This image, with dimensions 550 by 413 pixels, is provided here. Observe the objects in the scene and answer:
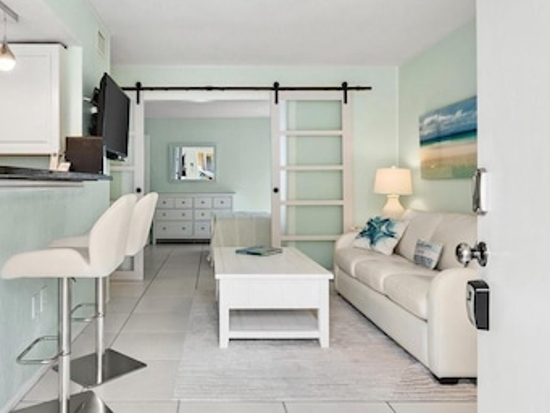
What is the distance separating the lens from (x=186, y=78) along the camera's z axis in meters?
5.28

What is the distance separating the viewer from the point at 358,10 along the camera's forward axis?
151 inches

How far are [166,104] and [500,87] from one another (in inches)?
279

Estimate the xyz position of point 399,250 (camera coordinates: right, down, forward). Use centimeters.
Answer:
(112, 41, 455)

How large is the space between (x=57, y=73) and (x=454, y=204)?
364 cm

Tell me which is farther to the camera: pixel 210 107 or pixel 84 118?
pixel 210 107

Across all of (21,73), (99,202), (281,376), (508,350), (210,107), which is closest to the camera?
(508,350)

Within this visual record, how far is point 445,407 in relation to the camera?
240 centimetres

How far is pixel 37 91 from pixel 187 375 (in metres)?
2.25

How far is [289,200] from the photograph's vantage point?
5687 millimetres

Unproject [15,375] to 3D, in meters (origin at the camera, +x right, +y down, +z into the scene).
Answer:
(-1.25, 0.81, 2.09)

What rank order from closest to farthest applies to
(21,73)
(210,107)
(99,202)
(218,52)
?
(21,73) → (99,202) → (218,52) → (210,107)

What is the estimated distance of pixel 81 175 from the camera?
2294mm

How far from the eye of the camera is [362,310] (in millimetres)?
3910

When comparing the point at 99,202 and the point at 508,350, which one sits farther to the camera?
the point at 99,202

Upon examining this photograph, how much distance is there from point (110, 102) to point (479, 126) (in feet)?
9.77

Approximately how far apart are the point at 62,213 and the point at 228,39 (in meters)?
2.48

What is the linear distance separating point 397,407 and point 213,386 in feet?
2.97

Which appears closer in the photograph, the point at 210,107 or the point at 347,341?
the point at 347,341

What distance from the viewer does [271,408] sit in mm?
2267

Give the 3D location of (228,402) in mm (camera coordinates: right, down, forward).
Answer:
(-243, 960, 2299)

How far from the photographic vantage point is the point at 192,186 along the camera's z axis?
8.89 m

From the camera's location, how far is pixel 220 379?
2534 mm
